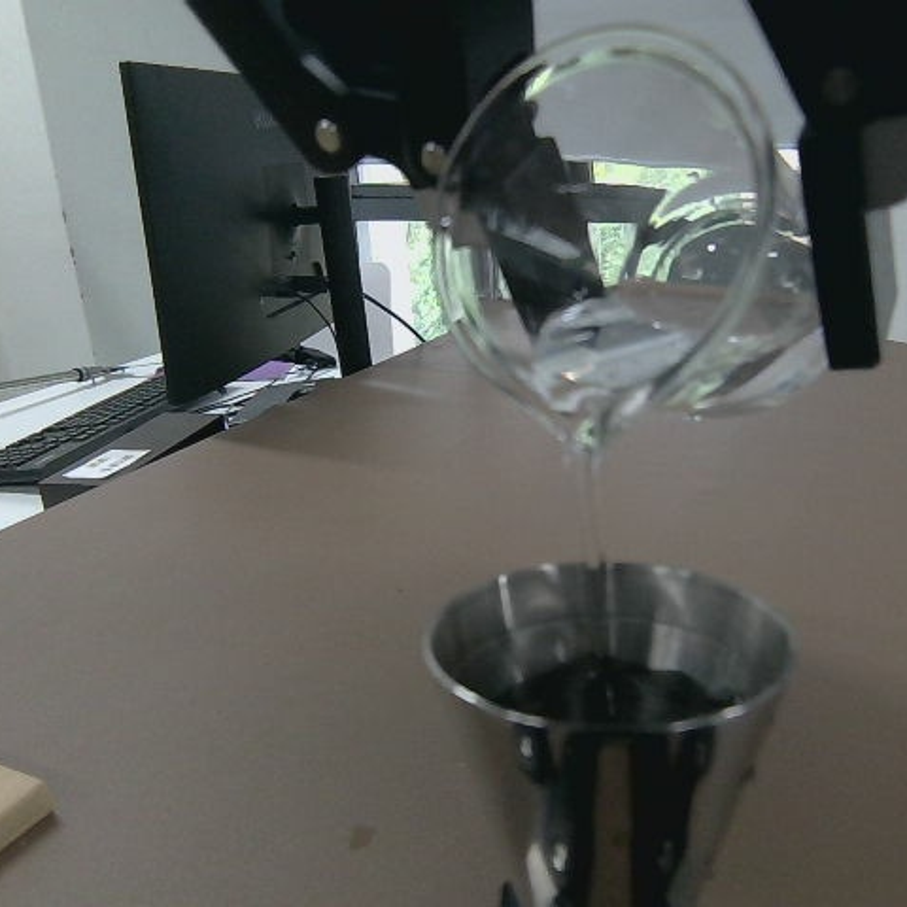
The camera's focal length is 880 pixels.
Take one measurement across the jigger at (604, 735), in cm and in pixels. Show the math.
Physical span ≈ 3.3 cm
Edges: (469, 735), (764, 735)
Span in pixels = 764 - 469 = 295 px
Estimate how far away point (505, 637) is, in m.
0.11
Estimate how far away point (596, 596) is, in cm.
11.8
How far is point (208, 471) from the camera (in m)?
0.78
